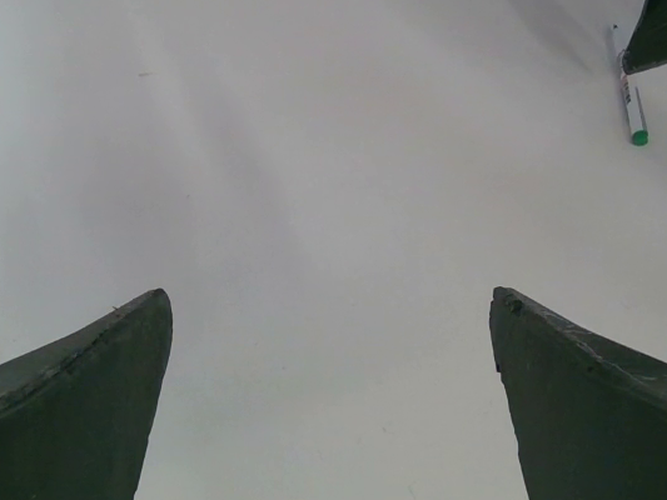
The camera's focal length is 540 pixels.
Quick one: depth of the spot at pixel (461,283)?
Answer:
~32.7 centimeters
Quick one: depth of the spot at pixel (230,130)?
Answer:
~36.9 centimeters
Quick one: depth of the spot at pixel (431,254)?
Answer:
~33.4 centimeters
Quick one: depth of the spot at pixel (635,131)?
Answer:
~39.2 centimeters
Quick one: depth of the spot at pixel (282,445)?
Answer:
~27.4 centimeters
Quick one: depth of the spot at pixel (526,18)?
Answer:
~45.5 centimeters
